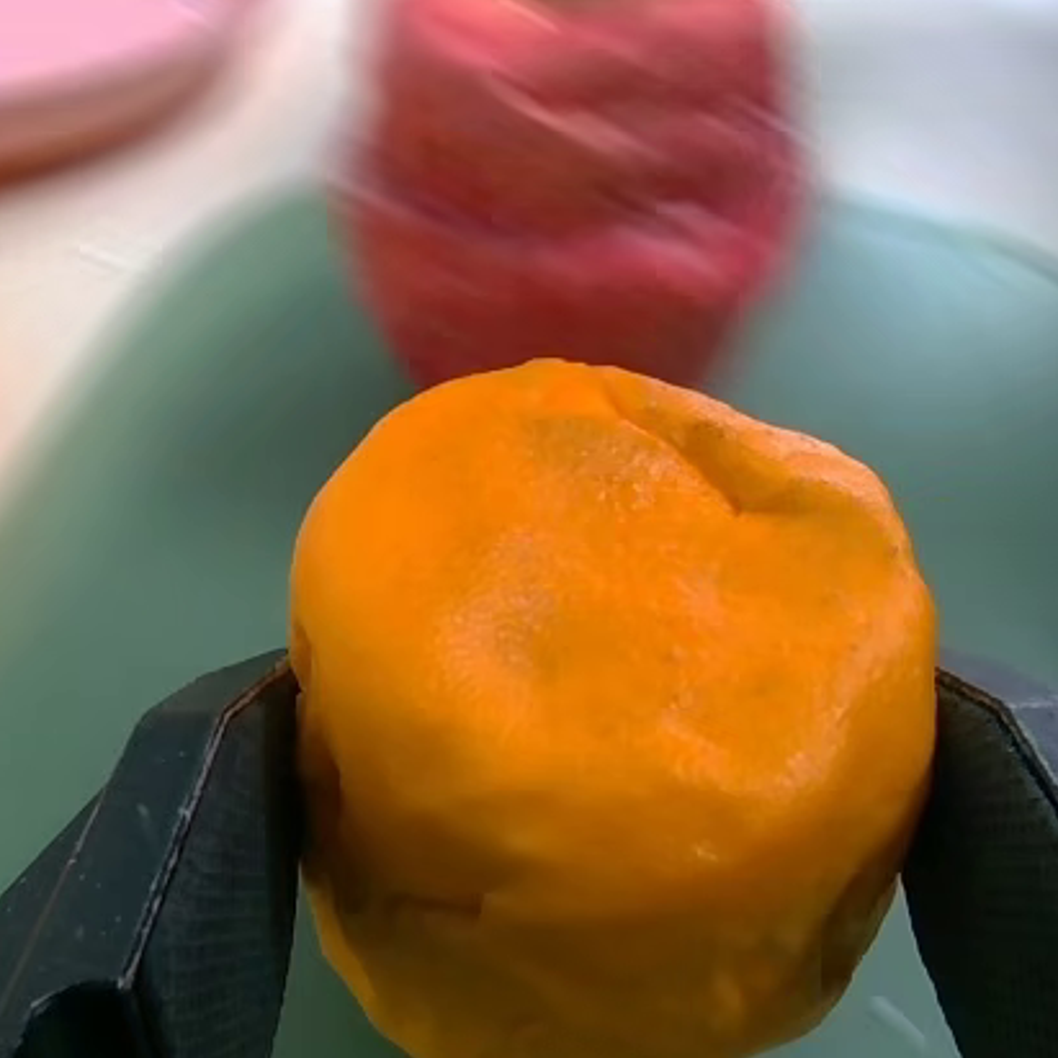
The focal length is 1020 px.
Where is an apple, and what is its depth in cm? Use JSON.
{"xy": [570, 184], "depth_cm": 13.0}
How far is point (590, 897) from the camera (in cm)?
6.8
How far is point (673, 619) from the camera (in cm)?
7.7
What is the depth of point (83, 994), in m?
0.058
